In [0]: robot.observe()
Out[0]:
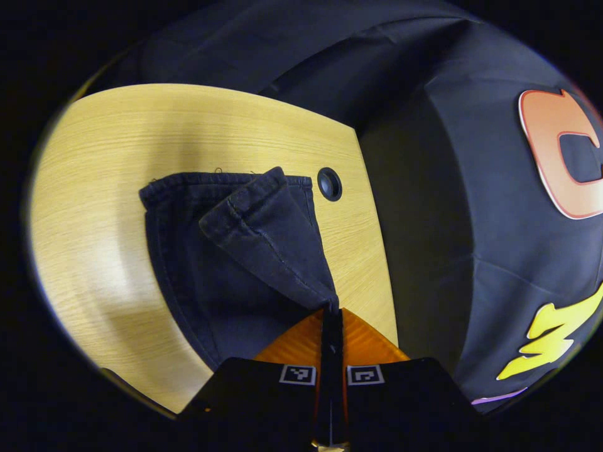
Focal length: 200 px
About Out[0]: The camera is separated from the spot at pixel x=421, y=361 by 5.4cm.
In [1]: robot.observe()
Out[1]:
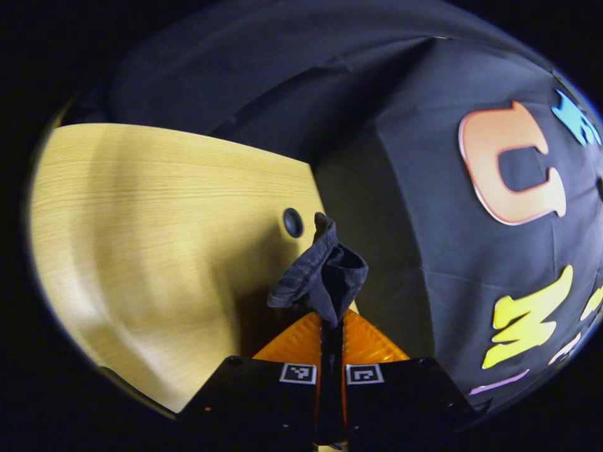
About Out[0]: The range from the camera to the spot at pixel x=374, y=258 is 34.6cm.
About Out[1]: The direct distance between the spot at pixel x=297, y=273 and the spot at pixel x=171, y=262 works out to 12.4cm.
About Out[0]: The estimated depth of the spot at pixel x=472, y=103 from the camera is 17.5cm.
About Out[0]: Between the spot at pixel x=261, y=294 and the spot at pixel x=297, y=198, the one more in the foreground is the spot at pixel x=261, y=294.
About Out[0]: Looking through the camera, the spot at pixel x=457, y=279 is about 26.2cm away.
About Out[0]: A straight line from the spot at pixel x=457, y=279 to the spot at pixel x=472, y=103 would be 35.5cm long.
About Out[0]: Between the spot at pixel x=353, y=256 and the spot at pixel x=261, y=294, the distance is 17.8cm.
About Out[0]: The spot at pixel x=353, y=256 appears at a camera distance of 29.9cm.
